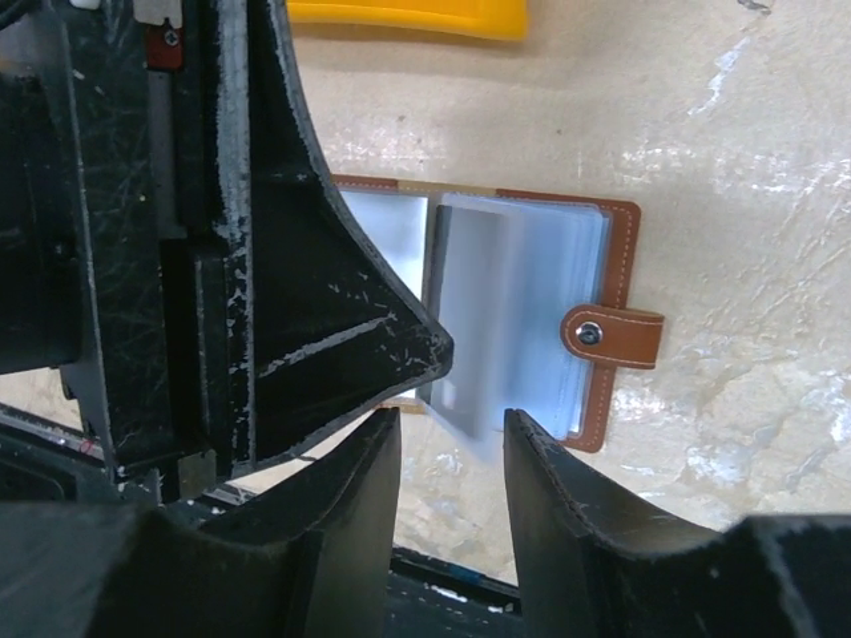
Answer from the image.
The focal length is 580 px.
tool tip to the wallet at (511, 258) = 4 inches
